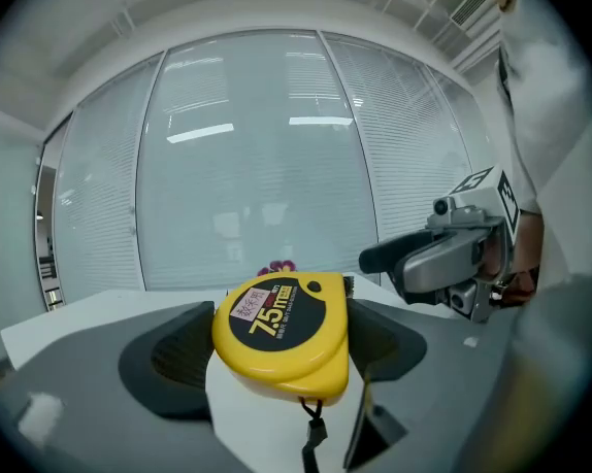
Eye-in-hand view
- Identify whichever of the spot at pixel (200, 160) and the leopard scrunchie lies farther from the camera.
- Not in view.
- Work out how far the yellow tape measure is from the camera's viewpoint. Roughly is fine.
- 8 cm.
